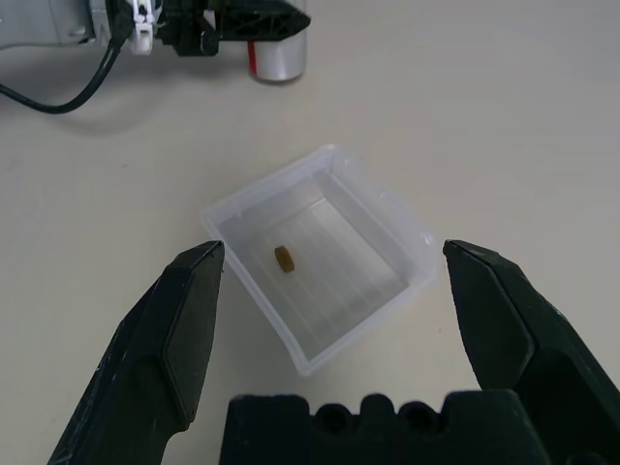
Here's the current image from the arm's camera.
Operator: Is the point at 434,43 nearer to the point the photo was taken from than the point at 374,283? Reply YES or NO.
Robot: NO
Operator: Does the point at 134,101 lie beyond 20 cm of the camera? Reply YES or NO.
Robot: YES
Operator: Which would the camera see as farther away: the point at 453,187 or the point at 39,68?
Robot: the point at 39,68
Operator: Guess how far the point at 469,101 is from the lens. I need it in centimetres.
Robot: 36.1 cm
Operator: Can you tell how far the point at 310,45 is from the camera, in centimetres?
Robot: 41.0 cm
